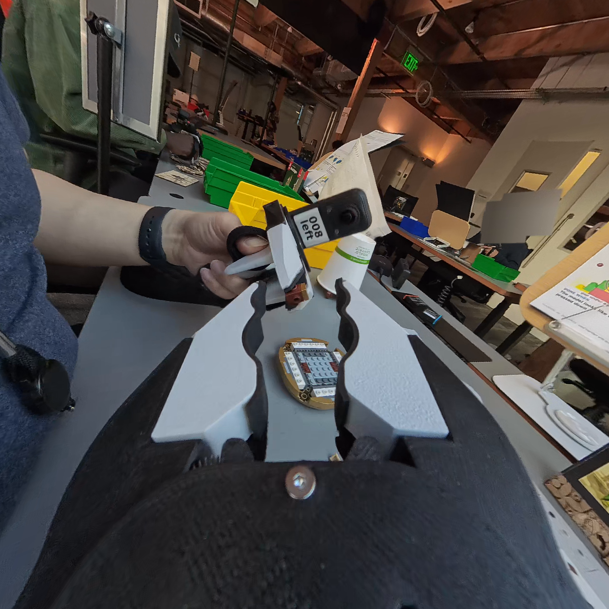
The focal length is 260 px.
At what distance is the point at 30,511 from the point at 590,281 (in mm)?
654

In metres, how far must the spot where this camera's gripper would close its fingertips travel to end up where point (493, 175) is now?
5.867

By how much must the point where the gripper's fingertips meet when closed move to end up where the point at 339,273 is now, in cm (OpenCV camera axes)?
(6.8, -4.5, 32.7)

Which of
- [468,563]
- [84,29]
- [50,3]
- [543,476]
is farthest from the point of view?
[50,3]

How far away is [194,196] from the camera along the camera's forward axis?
75.4 cm

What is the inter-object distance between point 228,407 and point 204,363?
20mm

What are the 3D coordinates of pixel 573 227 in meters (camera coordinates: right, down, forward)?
(3.664, -1.051, 3.478)

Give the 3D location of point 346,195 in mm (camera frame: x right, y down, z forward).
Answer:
(43, -110, 259)

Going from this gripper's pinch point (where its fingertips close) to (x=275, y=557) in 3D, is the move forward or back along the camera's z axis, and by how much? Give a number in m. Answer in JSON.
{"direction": "back", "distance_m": 0.112}

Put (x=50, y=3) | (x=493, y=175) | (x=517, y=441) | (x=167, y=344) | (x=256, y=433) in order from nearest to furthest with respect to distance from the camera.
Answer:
1. (x=256, y=433)
2. (x=167, y=344)
3. (x=517, y=441)
4. (x=50, y=3)
5. (x=493, y=175)

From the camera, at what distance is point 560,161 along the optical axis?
11.897 ft

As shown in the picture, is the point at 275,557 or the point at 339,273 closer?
the point at 275,557

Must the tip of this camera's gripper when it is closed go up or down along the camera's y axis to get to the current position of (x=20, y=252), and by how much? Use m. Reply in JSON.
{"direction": "up", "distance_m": 0.020}

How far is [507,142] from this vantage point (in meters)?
4.319

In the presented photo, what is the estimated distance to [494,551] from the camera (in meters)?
0.042

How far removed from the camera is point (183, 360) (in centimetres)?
8.3

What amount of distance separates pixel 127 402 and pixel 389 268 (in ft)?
2.555

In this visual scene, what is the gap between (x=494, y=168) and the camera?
4439 millimetres

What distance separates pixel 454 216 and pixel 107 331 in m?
2.310

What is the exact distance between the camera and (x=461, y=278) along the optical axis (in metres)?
1.793

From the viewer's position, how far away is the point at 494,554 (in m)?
0.041

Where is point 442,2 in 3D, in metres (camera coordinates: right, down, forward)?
(1.834, -4.025, 3.408)

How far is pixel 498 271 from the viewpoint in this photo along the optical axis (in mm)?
1791

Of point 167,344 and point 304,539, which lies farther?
point 167,344

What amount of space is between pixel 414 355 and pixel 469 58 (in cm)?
630.1

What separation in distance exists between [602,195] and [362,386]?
5.167 m
